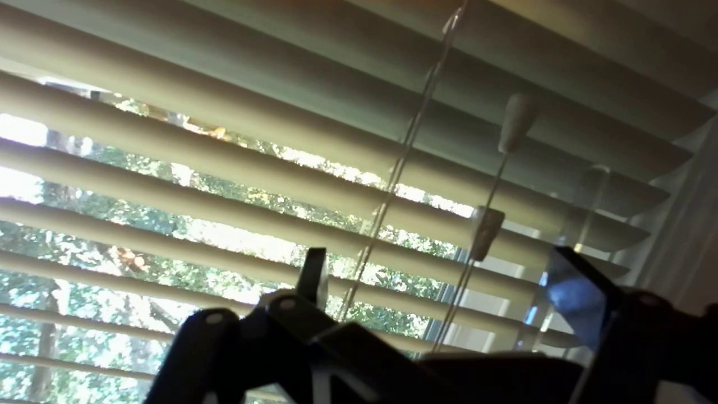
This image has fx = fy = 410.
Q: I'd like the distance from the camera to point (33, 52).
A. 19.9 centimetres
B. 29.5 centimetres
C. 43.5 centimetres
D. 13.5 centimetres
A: D
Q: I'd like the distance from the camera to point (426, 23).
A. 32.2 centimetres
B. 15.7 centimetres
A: B
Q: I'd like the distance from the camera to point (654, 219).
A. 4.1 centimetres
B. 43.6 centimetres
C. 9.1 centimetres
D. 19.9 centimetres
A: D
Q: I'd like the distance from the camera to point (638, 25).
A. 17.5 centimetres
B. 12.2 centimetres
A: A
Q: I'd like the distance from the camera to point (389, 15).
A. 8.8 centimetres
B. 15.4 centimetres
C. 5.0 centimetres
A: B
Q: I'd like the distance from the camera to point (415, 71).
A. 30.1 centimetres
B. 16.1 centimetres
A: B
